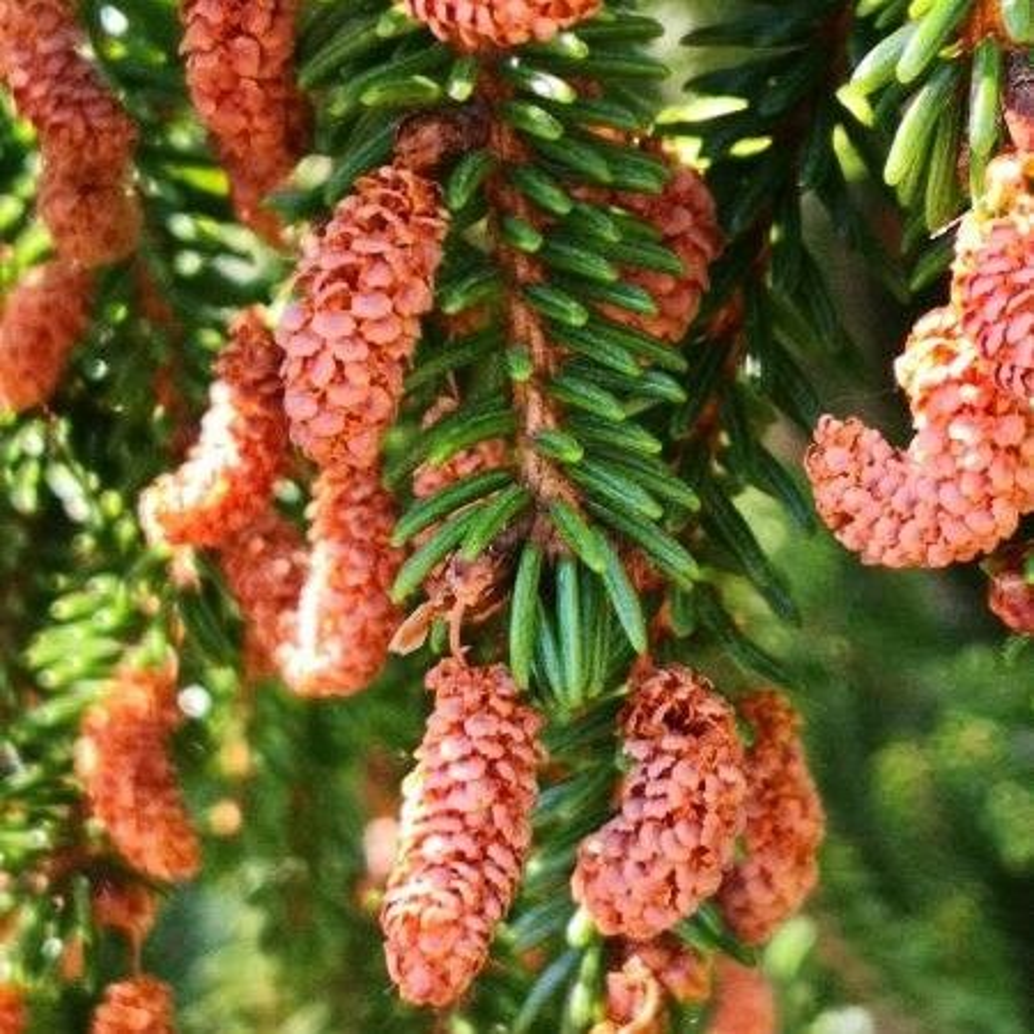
The z-distance from the camera to the pollen-laden cone seen at (460, 830) is nineteen centimetres.
Along the camera's viewing axis, point (508, 145) is twenty centimetres out.
Measured from the camera, point (483, 605) is twenty centimetres away.
From the viewpoint of this photo, point (83, 134) is twenty-two centimetres away.
The distance from the camera to point (502, 428) comes out to twenty centimetres.
